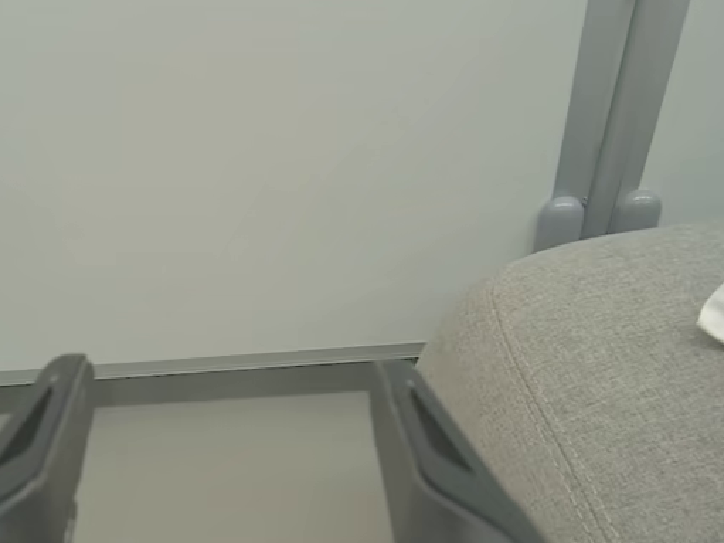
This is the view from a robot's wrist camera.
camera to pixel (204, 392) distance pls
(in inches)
30.9 inches
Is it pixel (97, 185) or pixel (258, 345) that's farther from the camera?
pixel (258, 345)
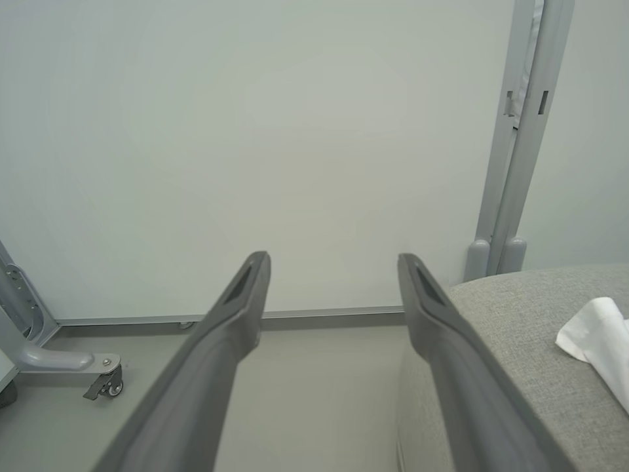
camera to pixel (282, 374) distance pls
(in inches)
25.6 inches
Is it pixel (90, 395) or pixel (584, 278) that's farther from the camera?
pixel (90, 395)
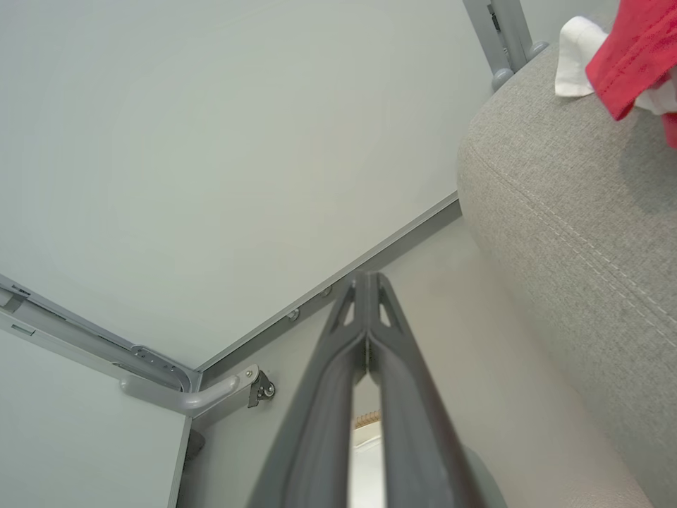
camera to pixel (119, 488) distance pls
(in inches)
23.8 inches
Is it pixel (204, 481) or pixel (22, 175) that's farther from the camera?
pixel (204, 481)
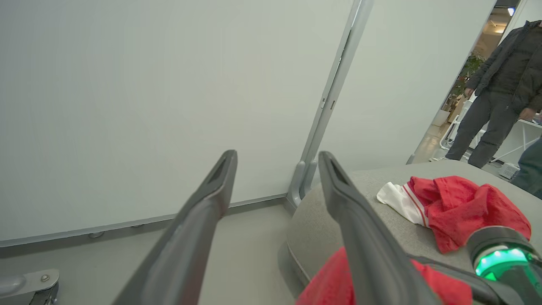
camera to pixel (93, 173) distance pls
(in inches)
18.0 inches
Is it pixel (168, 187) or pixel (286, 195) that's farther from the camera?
pixel (286, 195)
